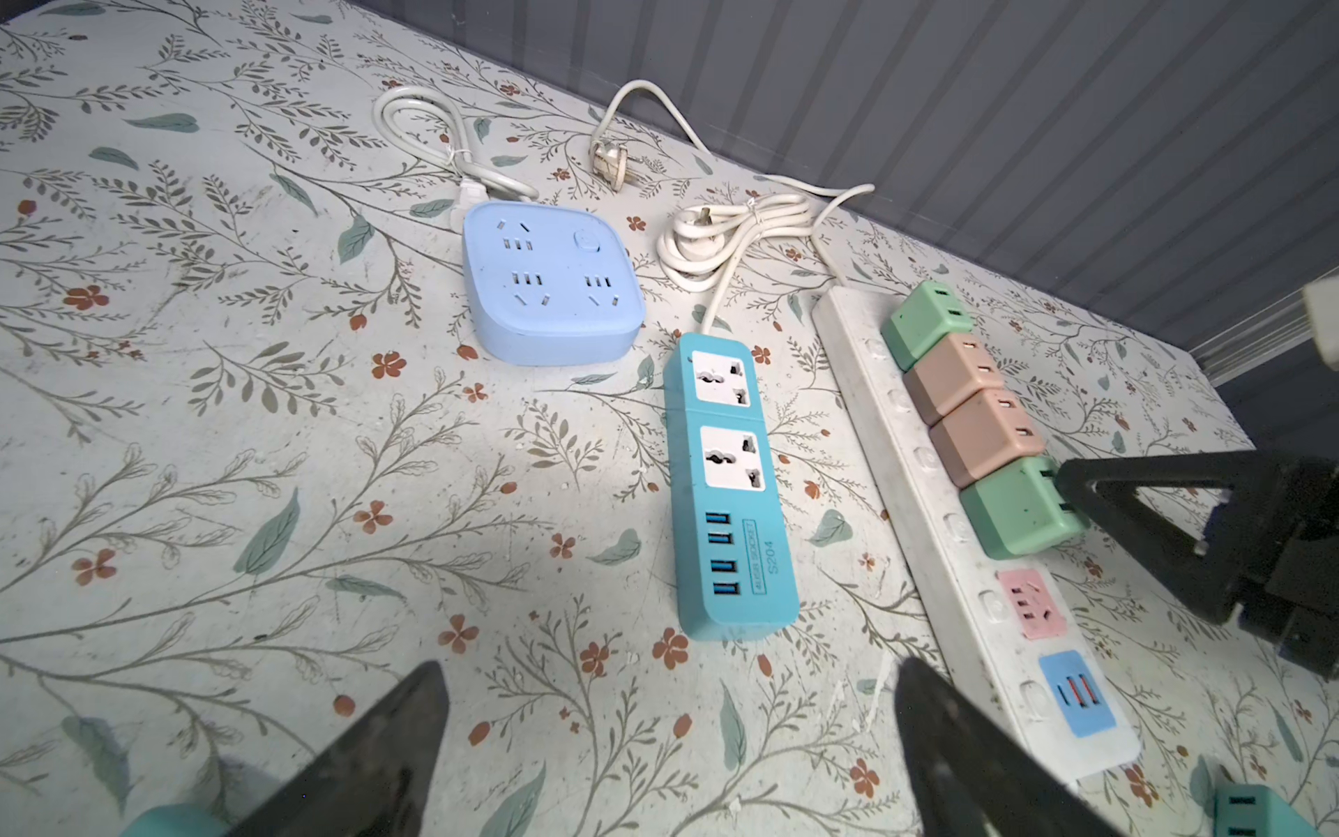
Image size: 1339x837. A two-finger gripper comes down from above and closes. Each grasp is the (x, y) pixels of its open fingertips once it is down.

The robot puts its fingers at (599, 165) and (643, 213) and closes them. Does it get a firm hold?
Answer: No

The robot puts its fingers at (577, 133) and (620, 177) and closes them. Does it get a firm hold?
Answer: No

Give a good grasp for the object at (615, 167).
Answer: [[587, 150], [630, 197]]

